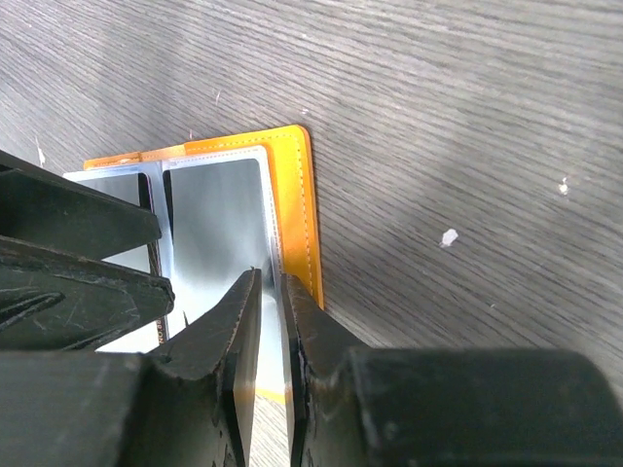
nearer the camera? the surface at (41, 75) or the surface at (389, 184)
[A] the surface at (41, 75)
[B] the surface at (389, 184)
B
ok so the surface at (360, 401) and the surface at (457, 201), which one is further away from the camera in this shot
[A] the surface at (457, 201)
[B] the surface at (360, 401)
A
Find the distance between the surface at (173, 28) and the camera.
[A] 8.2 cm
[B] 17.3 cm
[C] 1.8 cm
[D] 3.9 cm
B
